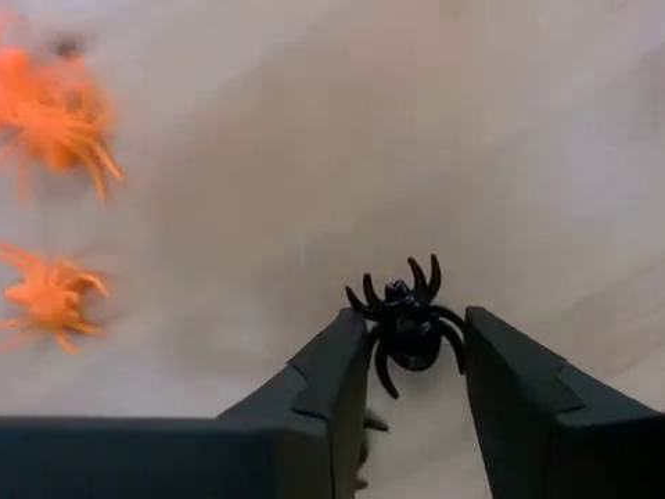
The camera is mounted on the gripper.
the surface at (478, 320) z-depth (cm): 9.1
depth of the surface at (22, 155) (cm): 11.4
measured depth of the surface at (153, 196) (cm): 11.3
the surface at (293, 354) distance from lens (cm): 11.4
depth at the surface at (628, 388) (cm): 10.7
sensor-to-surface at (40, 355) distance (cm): 12.0
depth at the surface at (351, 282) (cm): 11.1
